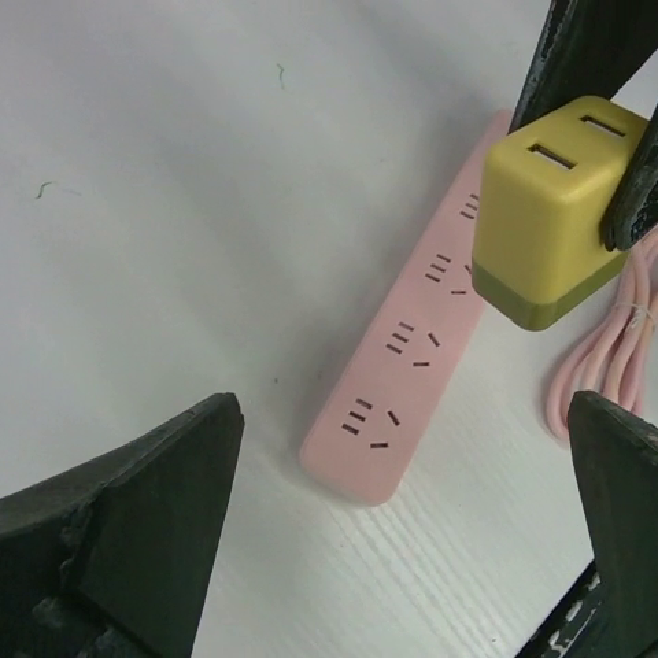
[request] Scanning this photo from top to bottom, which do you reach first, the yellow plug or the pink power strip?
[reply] The yellow plug
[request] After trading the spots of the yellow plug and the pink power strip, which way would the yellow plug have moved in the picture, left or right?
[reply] Left
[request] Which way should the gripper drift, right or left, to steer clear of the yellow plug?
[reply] Left
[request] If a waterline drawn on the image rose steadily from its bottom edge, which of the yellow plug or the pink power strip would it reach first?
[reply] The pink power strip
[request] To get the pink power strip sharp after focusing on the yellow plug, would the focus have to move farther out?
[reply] Yes
